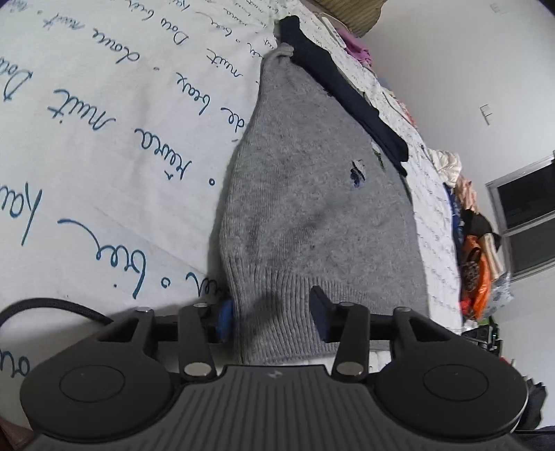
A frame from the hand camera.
<question>Say which is nearer to the lens: the spot near (347, 97) or the white sheet near (103, 146).</question>
<answer>The white sheet is closest.</answer>
<question>farther from camera: point (211, 212) or point (402, 167)?</question>
<answer>Point (402, 167) is deeper.</answer>
<question>Of the two, point (406, 318) and the grey knitted sweater near (312, 207), which one is farther back?</question>
<answer>The grey knitted sweater near (312, 207) is deeper.</answer>
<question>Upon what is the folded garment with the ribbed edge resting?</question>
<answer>On the patterned fabric sheet</answer>
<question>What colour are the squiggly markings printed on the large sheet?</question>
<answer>The squiggly markings are black.</answer>
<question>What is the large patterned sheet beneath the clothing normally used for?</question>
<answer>It is normally used to cover a bed or similar surface.</answer>
